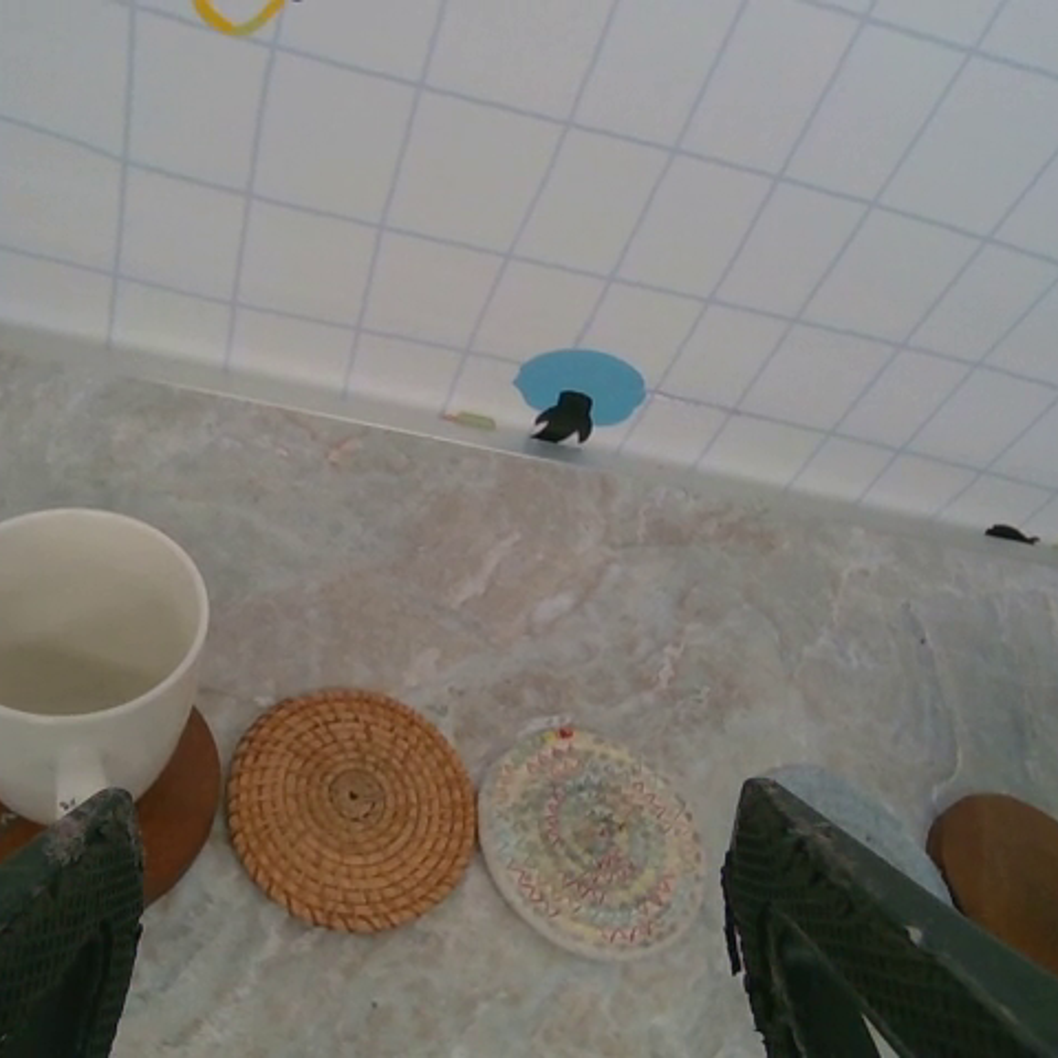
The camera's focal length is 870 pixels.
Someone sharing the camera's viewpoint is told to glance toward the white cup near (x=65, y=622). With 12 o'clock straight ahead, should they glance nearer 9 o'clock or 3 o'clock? 9 o'clock
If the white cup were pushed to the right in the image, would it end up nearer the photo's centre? yes
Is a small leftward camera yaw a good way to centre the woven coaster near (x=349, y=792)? yes
